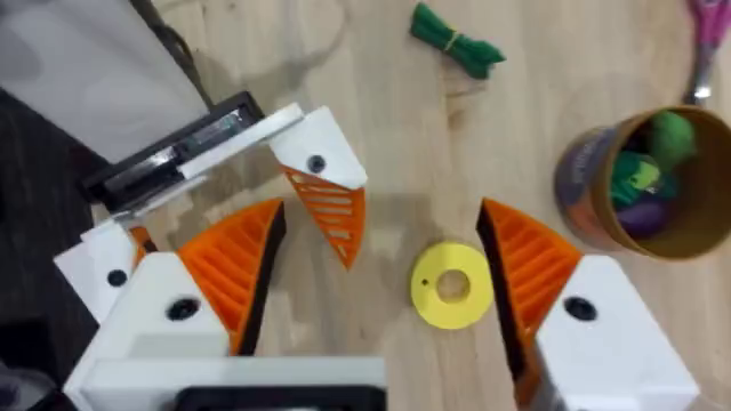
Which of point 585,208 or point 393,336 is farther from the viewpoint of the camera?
point 393,336

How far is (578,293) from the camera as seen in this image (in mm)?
118

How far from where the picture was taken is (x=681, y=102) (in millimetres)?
469

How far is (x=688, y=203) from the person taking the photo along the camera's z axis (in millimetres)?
418

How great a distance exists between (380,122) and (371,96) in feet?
0.09

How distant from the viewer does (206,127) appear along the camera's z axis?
222 millimetres

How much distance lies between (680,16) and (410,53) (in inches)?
12.11

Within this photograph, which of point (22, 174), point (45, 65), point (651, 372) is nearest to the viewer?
point (651, 372)

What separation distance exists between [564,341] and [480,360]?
380mm

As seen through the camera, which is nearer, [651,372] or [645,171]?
[651,372]

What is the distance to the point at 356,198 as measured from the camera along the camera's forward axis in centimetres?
25.5

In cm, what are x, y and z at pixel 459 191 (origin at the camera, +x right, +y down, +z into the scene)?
(9.4, -0.9, 44.3)

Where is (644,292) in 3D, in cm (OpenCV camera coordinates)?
(31.3, 10.7, 47.6)

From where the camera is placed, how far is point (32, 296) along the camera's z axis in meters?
1.21

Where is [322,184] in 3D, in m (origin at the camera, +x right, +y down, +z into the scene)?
(-0.029, -0.009, 0.251)

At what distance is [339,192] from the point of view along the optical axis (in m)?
0.25

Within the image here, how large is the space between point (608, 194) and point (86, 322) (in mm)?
1414

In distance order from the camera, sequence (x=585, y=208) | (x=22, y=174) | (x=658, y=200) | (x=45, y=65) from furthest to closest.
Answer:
(x=22, y=174), (x=658, y=200), (x=585, y=208), (x=45, y=65)

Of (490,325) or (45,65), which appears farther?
(490,325)

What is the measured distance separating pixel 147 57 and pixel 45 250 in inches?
53.16

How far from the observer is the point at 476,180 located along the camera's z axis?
445 millimetres

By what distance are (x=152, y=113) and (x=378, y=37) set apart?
27.7 centimetres

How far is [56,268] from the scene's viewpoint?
48.01 inches
